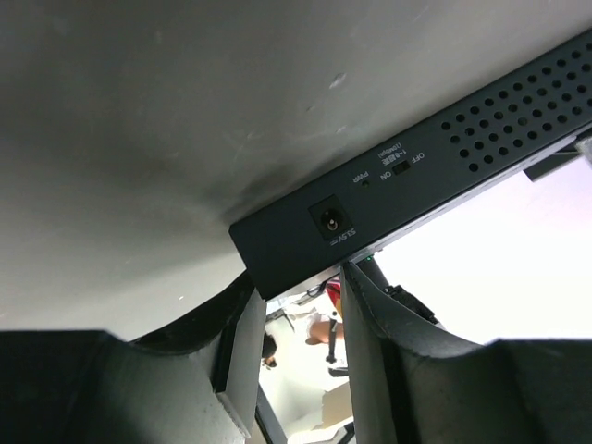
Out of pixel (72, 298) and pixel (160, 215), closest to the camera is pixel (160, 215).
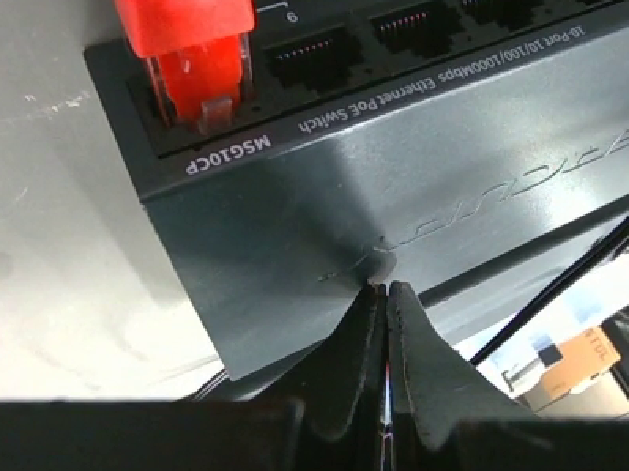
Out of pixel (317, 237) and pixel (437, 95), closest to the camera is pixel (437, 95).
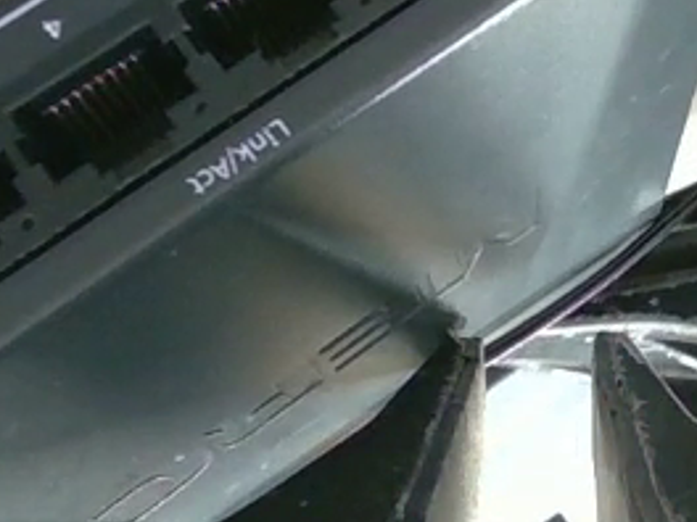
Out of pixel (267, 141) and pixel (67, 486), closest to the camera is pixel (267, 141).
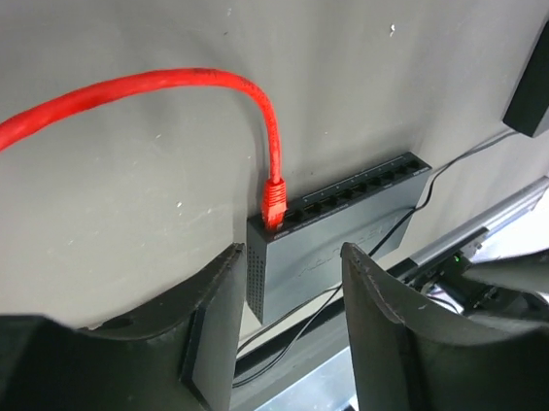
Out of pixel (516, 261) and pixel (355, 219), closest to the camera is pixel (516, 261).
